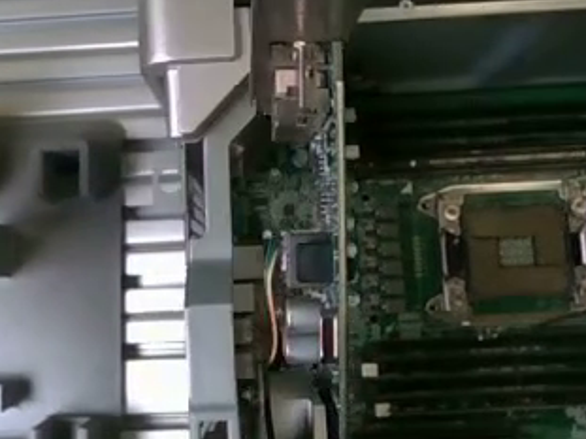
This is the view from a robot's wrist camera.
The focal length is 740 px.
Q1. How far is pixel (460,294) from me, looking through this camera?
A: 41 cm B: 70 cm
A1. A

Q2. what is distance of pixel (16,345) to the camera
A: 42 cm B: 78 cm
A2. A

Q3. What is the distance between pixel (549,266) and pixel (21,166), measured point to point?
A: 22 cm B: 30 cm
A3. B

Q4. Estimate the real-world distance between pixel (16,345) and pixel (115,34).
A: 41 cm B: 19 cm
A4. B

